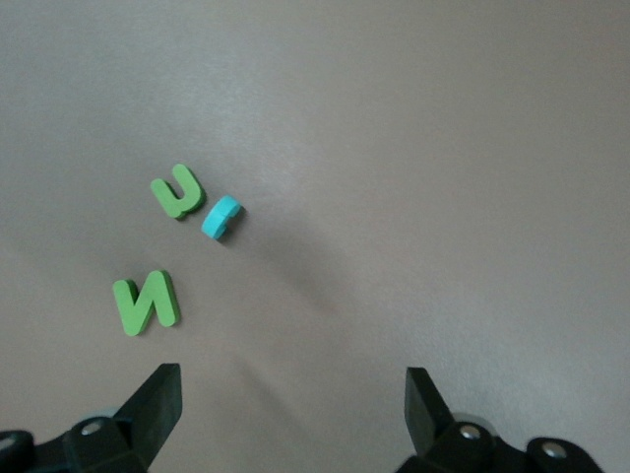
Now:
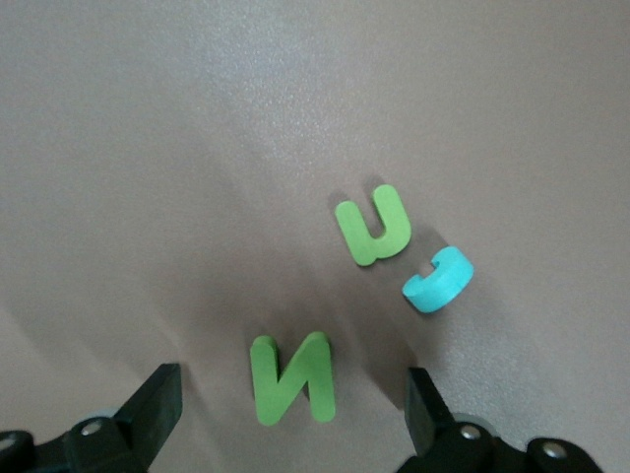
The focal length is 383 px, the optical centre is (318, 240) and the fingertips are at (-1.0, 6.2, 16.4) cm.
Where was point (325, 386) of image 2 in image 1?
[166, 303]
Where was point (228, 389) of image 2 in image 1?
[102, 312]
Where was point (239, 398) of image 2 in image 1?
[110, 318]
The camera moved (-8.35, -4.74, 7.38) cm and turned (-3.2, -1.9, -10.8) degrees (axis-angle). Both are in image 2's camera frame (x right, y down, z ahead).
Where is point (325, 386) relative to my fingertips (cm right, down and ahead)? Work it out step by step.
Match in image 1: (166, 303)
Lens distortion: small
Without the rotation = (166, 303) rotated by (3.2, 1.9, 10.8) degrees = (174, 253)
Parallax in x = 174 − 325 = -151 px
Pixels from centre = 174 − 318 = -144 px
Depth = (focal length × move right − pixels from centre × move ahead) ÷ parallax = (383 × (-8.35) − (-144) × 7.38) ÷ (-151) = (-3198.05 − (-1062.72)) ÷ (-151) = -2135.33 ÷ (-151) = 14.1 cm
Right of the camera = (x − centre x) × depth ÷ focal length = (325 − 318) × 14.1 ÷ 383 = 0.3 cm
Down from the camera = (y − centre y) × depth ÷ focal length = (386 − 240) × 14.1 ÷ 383 = 5.4 cm
Offset = (right, down, depth) − fingertips = (0.3, 5.4, 14.1) − (-1.0, 6.2, 16.4) = (1.3, -0.8, -2.3) cm
Between the fingers? yes
